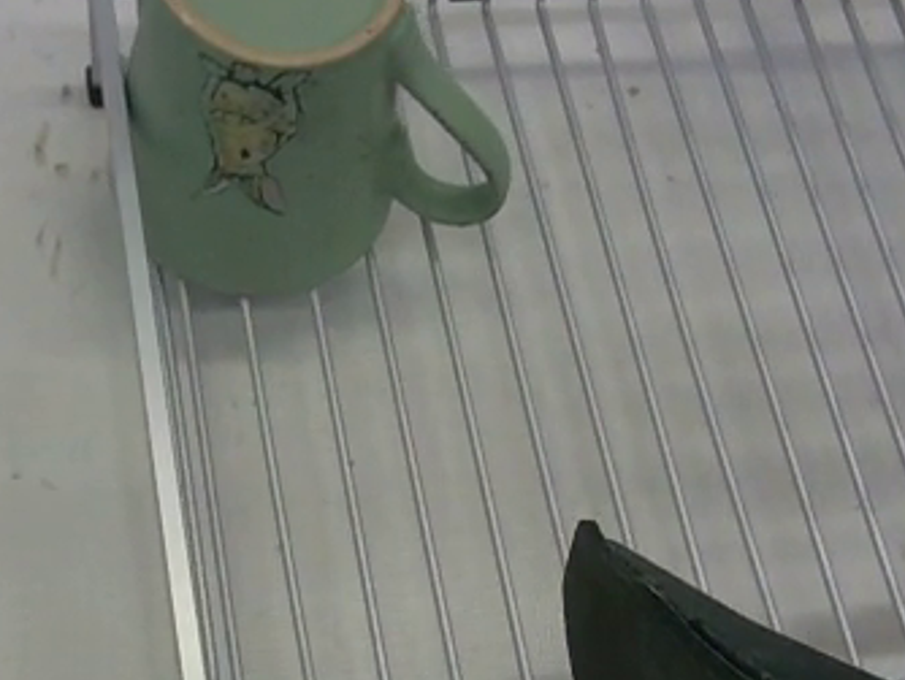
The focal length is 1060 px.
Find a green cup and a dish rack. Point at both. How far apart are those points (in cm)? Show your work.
Green cup: pixel (280, 44), depth ~ 28.4 cm
Dish rack: pixel (787, 321), depth ~ 45.6 cm
Offset across the image ~ 22.2 cm
Depth offset = 45.6 - 28.4 = 17.2 cm
Distance = sqrt(offset across the image**2 + depth offset**2) = sqrt(22.2**2 + 17.2**2) = 28.1 cm
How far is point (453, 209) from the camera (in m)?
0.375
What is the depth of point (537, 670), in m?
0.395
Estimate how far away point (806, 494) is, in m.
0.429
